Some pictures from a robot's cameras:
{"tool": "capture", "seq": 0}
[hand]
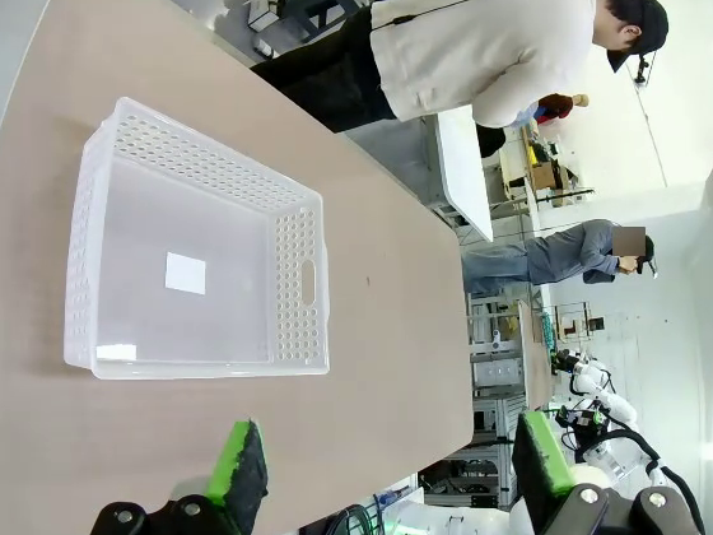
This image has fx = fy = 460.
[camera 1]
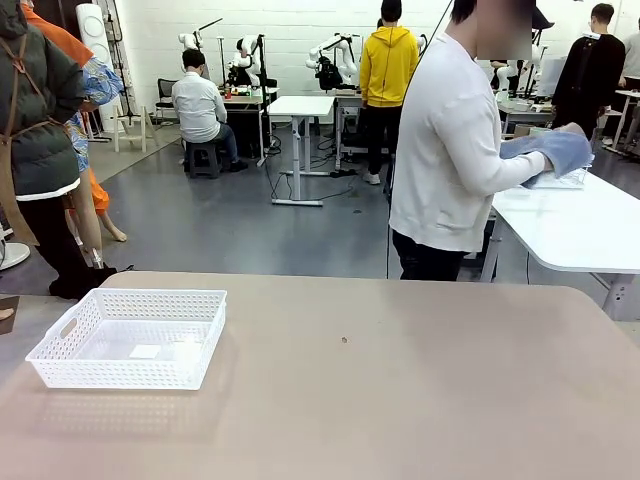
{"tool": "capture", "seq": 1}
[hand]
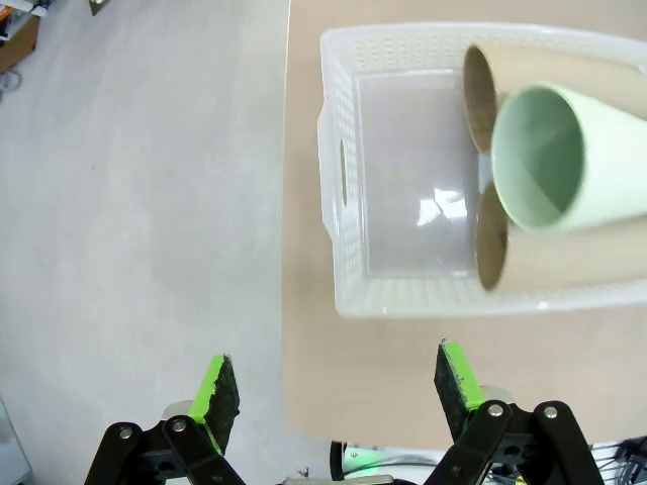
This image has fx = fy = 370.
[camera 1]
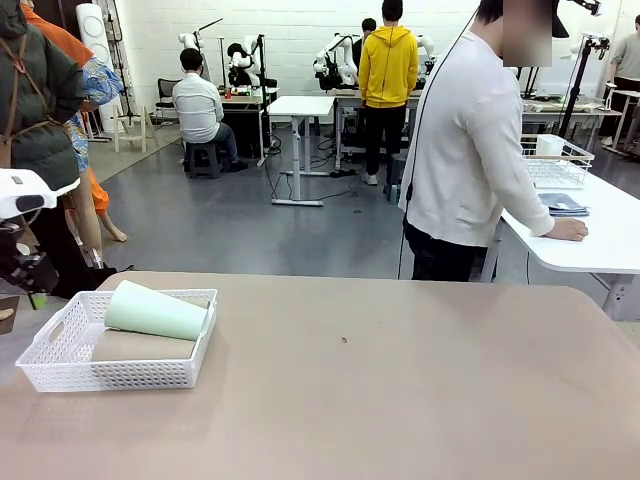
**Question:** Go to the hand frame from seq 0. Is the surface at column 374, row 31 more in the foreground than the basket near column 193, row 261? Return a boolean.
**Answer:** false

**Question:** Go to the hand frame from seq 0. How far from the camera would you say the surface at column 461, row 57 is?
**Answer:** 946 mm

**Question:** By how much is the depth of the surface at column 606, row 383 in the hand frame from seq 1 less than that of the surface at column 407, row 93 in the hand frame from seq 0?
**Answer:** 766 mm

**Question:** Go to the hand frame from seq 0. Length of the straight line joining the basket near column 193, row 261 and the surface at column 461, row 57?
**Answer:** 787 mm

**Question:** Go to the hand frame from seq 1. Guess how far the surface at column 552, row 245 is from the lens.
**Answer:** 207 mm

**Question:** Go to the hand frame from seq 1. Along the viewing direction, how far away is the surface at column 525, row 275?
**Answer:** 216 mm

